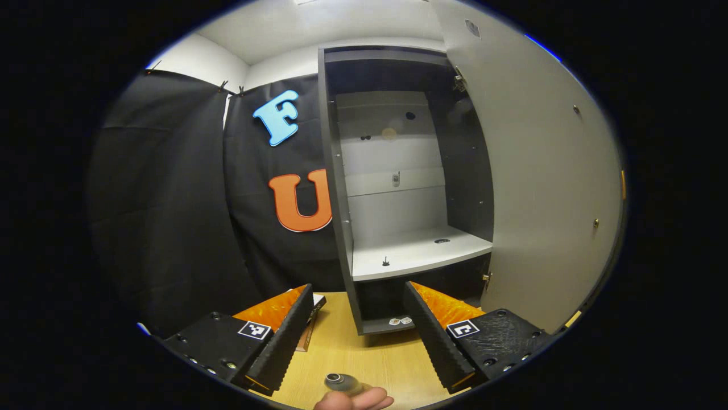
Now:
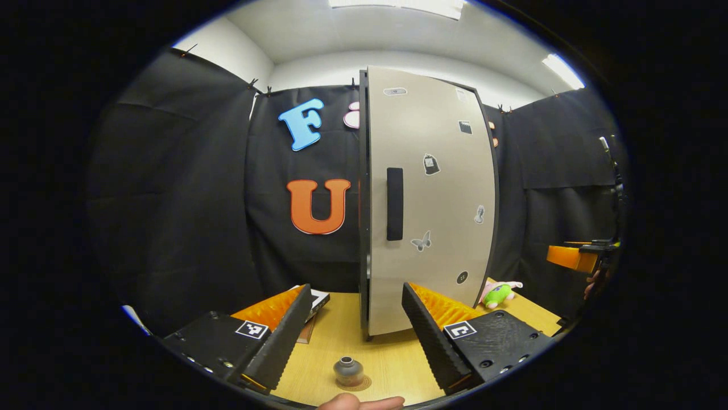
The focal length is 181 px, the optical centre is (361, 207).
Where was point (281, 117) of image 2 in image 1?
[255, 114]
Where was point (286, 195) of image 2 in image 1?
[269, 194]
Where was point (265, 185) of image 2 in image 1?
[247, 186]
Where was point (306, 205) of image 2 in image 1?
[291, 201]
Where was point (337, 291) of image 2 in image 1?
[337, 290]
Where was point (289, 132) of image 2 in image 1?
[265, 128]
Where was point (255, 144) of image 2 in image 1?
[233, 145]
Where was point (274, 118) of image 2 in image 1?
[249, 116]
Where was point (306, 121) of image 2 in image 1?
[282, 114]
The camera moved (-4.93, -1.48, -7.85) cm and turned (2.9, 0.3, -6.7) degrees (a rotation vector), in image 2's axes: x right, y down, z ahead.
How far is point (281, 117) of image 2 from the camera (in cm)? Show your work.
In image 1: (255, 114)
Lens distortion: too large to triangulate
Depth by eye ~ 84.4 cm
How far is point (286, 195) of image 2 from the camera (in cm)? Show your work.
In image 1: (269, 194)
Lens distortion: too large to triangulate
Depth by eye ~ 84.9 cm
